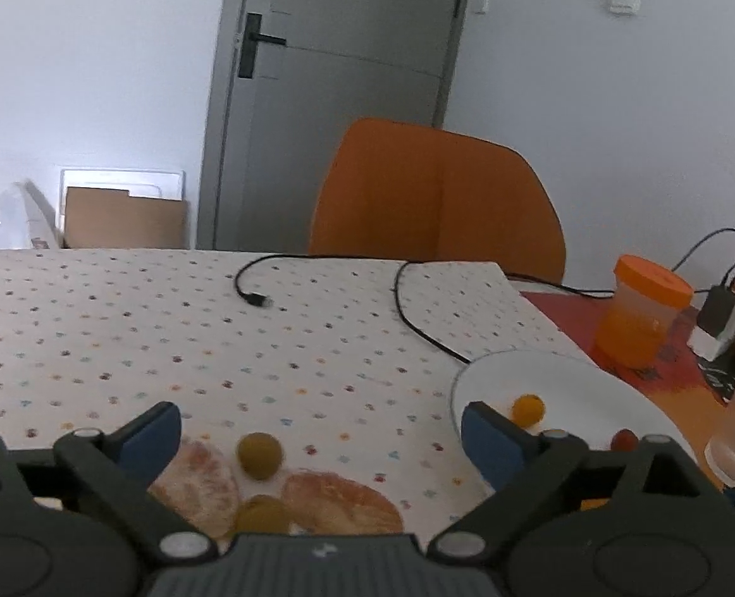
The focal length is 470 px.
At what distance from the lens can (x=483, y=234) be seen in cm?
81.6

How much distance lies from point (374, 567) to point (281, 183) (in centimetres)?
170.6

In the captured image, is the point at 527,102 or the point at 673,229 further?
the point at 527,102

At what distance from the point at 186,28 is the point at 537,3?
1.144 meters

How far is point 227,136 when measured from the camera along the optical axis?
152.4 cm

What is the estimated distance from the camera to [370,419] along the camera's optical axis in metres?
0.317

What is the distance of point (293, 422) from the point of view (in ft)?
0.978

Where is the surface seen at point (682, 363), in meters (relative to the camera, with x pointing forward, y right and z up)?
(0.522, 0.423, -0.085)

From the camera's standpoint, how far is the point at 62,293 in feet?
1.200

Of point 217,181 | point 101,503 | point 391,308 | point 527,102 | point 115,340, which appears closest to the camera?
point 101,503

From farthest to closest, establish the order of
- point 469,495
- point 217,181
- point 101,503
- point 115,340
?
point 217,181 → point 115,340 → point 469,495 → point 101,503

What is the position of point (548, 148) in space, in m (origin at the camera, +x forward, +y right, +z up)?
(1.225, 0.522, 0.420)

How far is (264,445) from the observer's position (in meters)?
0.251

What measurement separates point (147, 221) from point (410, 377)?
1409mm

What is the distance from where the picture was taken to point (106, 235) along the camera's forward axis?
1.451 metres

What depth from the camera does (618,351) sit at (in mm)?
481

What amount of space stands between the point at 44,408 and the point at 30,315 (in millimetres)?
125

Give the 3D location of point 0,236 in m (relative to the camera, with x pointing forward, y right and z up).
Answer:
(1.172, -1.174, 0.201)

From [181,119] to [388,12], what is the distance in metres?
0.841

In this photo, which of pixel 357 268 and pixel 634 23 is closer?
pixel 357 268

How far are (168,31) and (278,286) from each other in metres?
1.334

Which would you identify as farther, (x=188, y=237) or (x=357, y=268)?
(x=188, y=237)

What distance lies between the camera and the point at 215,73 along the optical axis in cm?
140.1
